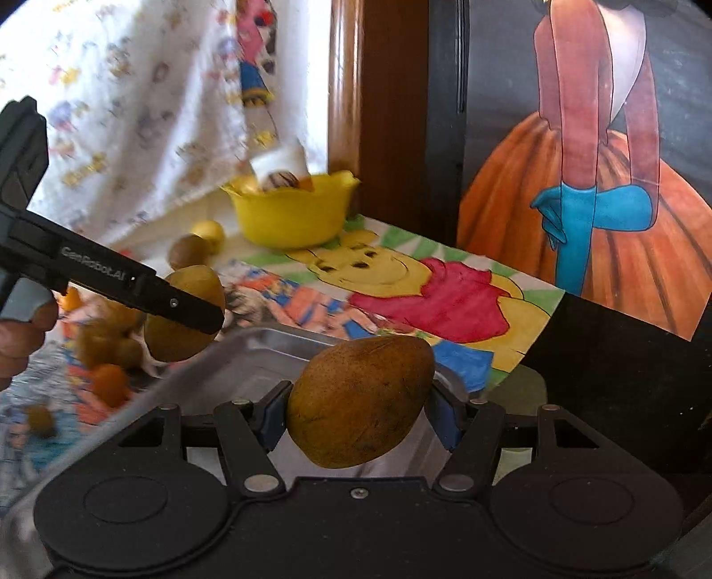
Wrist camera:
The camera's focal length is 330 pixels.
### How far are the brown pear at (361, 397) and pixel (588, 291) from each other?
0.658m

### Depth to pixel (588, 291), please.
0.563m

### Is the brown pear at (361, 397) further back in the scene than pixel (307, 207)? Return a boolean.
False

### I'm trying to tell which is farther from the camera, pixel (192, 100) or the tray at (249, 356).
Pixel (192, 100)

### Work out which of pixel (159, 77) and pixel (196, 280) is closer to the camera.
Pixel (196, 280)

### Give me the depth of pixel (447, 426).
0.100m

